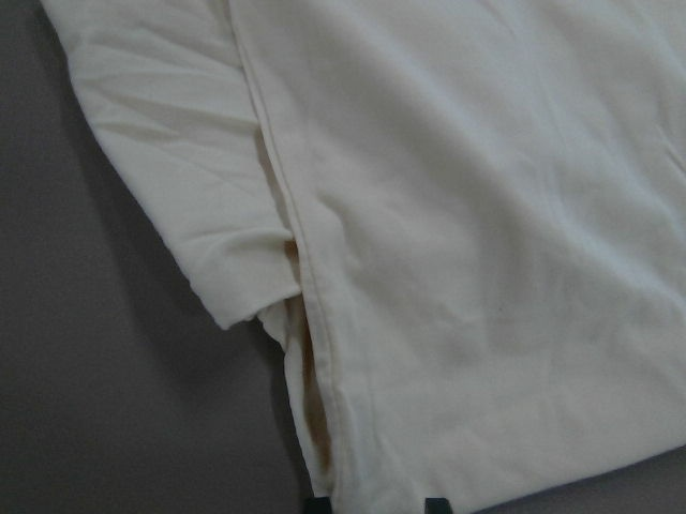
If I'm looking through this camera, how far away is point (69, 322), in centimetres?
15 centimetres, roughly.
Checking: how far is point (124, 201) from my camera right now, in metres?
The depth is 0.17 metres.
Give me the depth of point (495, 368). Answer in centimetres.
Roughly 19 centimetres.
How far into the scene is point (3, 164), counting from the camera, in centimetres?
Around 16 centimetres.
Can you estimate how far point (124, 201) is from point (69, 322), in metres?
It's about 0.04 metres.
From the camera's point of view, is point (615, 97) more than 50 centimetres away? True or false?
False
